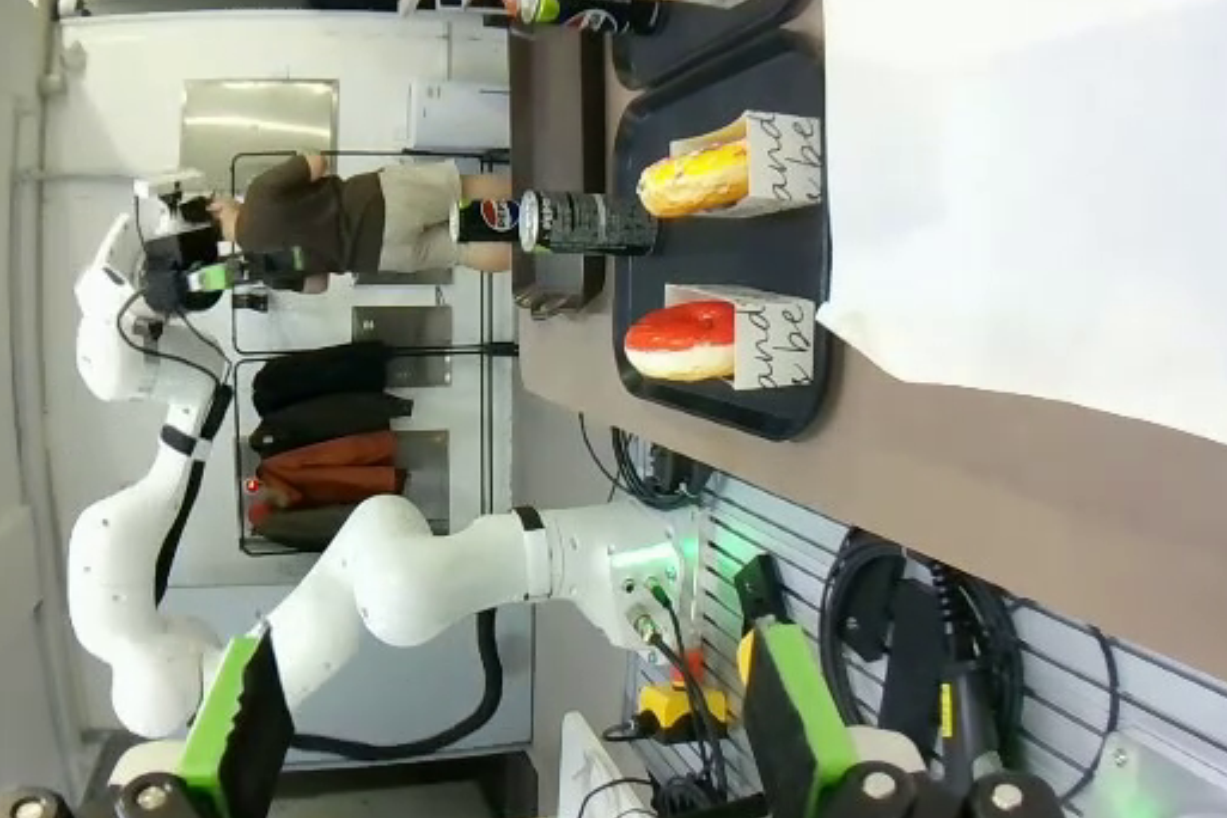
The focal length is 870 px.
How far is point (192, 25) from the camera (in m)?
3.645
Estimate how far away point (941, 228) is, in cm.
36.0
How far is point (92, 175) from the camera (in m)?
3.682
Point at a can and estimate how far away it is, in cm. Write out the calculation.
Position in the image: (558, 223)
Opposite edges: (587, 251), (589, 193)
Apparent span = √((589 − 587)² + (251 − 193)²) = 58 px
Physical span ≈ 4.8 cm
Depth = focal length × physical span ÷ apparent span = 870 × 4.8 ÷ 58 = 72.0 cm
